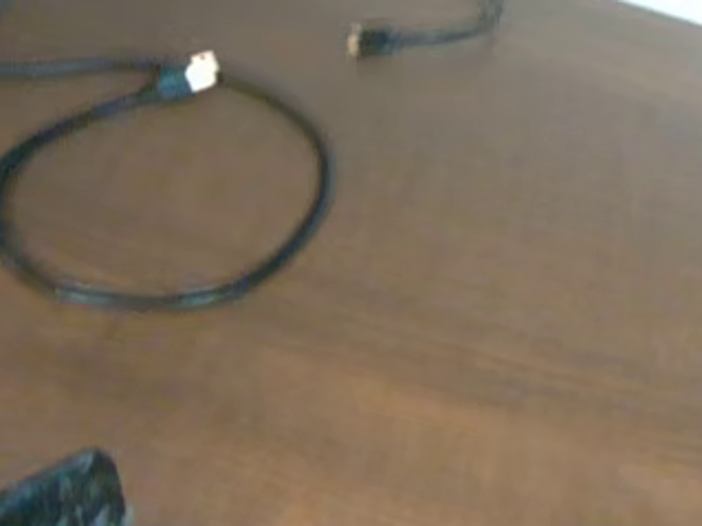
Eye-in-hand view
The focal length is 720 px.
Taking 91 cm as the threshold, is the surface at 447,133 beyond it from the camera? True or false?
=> False
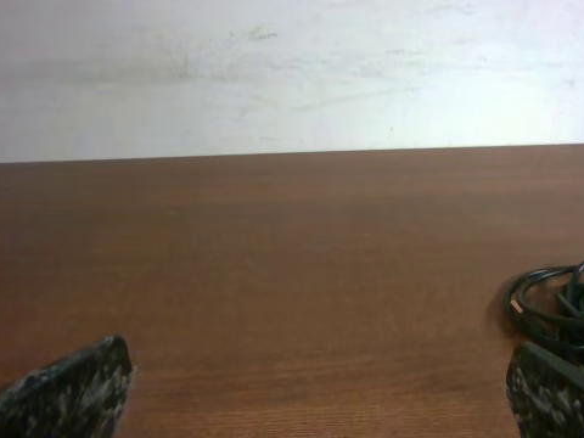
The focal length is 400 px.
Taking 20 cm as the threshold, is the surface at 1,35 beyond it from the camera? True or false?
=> True
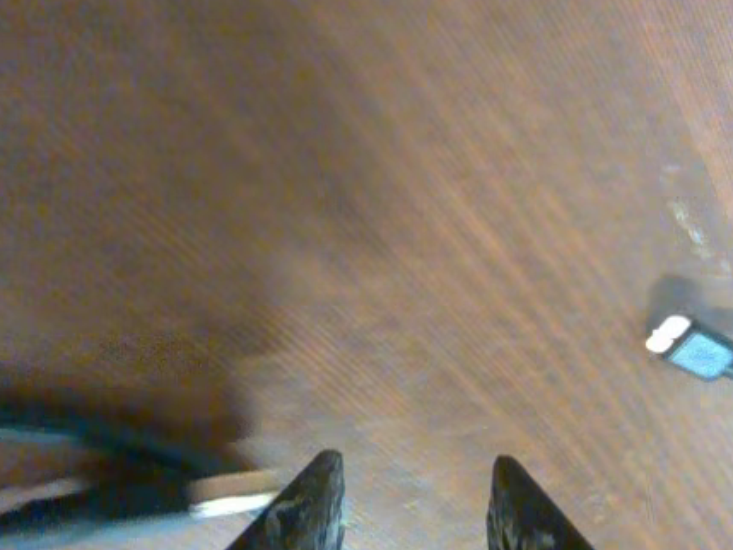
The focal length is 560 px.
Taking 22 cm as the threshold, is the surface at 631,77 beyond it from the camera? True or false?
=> False
